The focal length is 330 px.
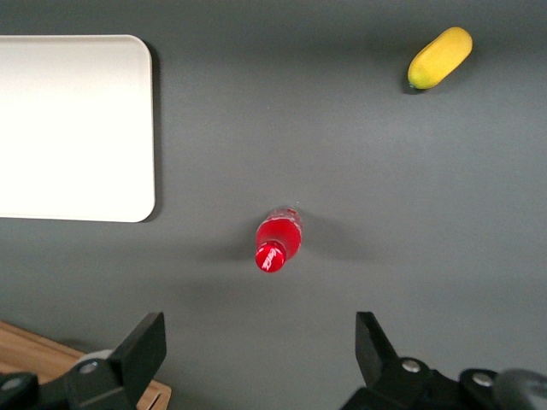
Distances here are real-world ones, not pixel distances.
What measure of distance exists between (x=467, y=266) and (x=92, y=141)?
22.76 inches

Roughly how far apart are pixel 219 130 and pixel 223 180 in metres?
0.072

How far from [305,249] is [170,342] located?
0.264 meters

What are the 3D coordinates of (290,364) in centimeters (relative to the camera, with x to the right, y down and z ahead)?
(1.9, 24.8, 51.0)

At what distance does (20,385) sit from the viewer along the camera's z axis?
0.293 ft

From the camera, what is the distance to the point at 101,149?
0.488 m

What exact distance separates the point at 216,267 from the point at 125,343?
39.2 cm

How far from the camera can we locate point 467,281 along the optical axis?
47.2 cm

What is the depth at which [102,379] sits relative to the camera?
0.298 ft

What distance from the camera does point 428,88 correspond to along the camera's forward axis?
0.423 m

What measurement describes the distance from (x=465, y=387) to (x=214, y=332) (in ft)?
1.555

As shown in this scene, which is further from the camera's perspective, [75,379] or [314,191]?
[314,191]

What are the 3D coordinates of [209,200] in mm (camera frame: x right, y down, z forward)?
(-100, -7, 486)

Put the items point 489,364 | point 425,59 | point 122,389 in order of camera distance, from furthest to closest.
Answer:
point 489,364, point 425,59, point 122,389

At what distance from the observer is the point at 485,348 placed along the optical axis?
483mm

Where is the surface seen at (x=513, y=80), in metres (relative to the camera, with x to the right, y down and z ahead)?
(0.313, -0.166, 0.433)

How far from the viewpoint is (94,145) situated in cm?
48.8

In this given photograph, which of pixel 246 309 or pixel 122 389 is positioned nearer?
pixel 122 389

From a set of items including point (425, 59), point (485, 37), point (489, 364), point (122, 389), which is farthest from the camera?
point (489, 364)

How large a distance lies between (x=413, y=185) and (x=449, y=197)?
0.054m

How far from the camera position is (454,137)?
448mm

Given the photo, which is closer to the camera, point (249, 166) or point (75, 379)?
point (75, 379)

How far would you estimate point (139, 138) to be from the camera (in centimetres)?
48.0
